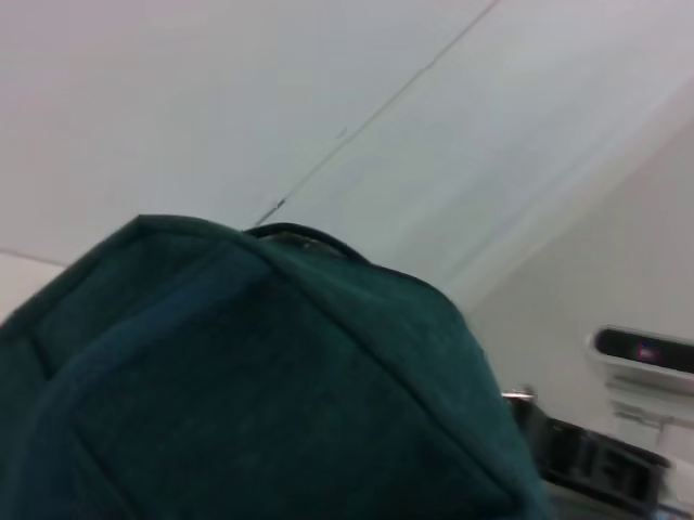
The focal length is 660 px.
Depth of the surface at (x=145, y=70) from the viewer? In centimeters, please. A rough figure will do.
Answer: 41 cm.
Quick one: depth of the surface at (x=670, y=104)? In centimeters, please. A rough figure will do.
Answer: 127 cm.
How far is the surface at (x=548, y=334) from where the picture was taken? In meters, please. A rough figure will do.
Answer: 1.56 m.
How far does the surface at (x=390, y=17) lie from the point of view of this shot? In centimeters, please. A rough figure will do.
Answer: 52 cm.
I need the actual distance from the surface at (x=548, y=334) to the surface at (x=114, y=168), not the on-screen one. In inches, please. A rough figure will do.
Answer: 51 in.
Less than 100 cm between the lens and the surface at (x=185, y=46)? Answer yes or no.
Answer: Yes.
